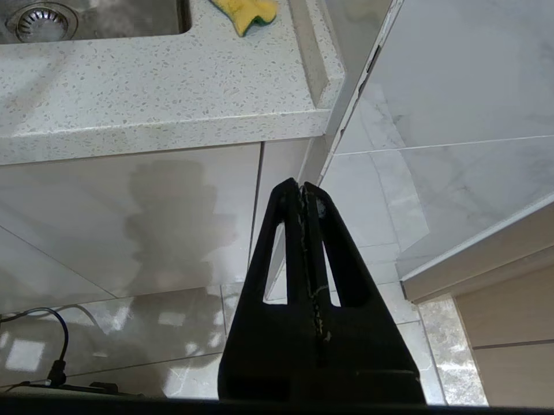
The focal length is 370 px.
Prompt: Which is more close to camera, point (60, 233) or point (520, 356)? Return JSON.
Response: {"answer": "point (60, 233)"}

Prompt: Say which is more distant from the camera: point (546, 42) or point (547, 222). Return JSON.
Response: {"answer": "point (547, 222)"}

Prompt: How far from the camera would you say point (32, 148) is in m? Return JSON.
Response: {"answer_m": 0.303}

